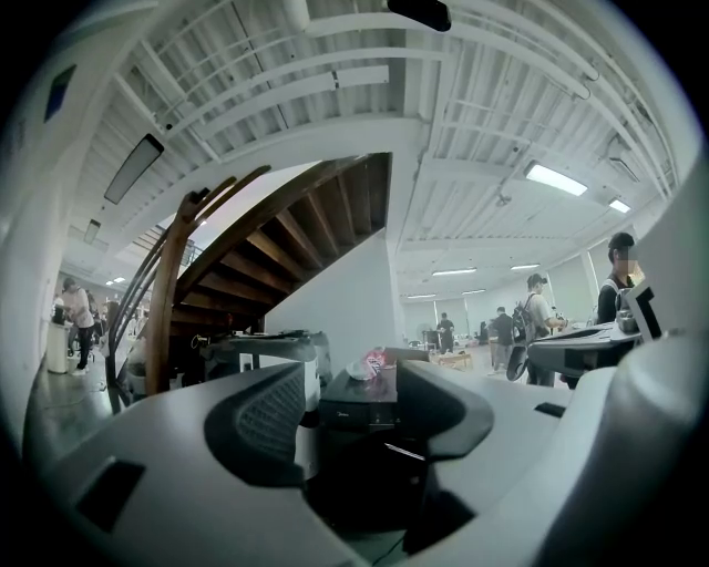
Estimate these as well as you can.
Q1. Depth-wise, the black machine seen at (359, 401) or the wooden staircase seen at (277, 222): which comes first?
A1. the black machine

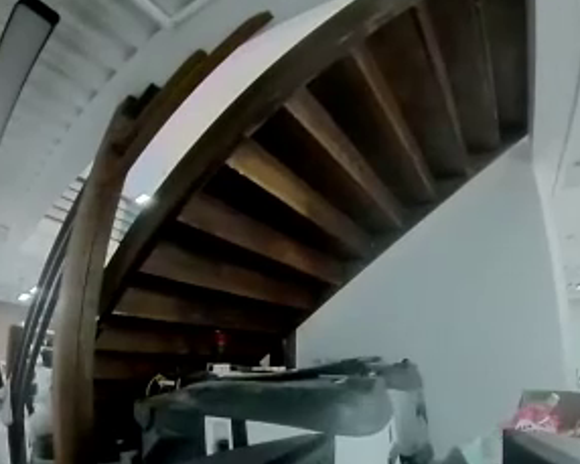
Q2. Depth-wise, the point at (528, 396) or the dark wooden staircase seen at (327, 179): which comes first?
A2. the point at (528, 396)

